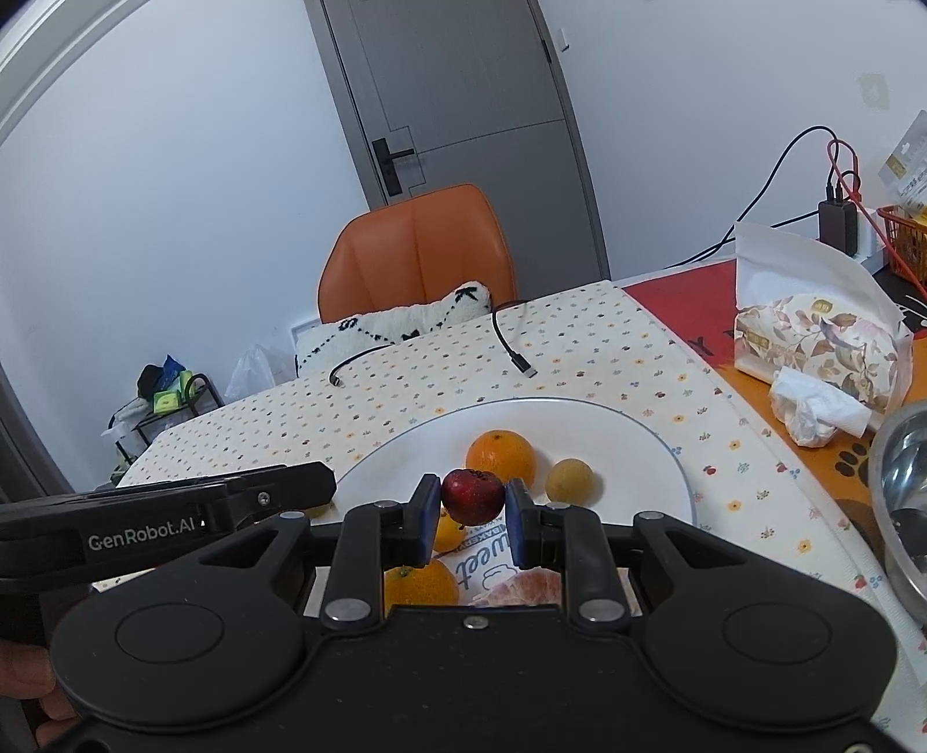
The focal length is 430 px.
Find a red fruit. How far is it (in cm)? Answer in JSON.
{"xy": [471, 495], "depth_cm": 12.4}
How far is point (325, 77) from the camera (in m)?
1.289
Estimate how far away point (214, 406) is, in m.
1.769
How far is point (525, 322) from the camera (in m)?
0.494
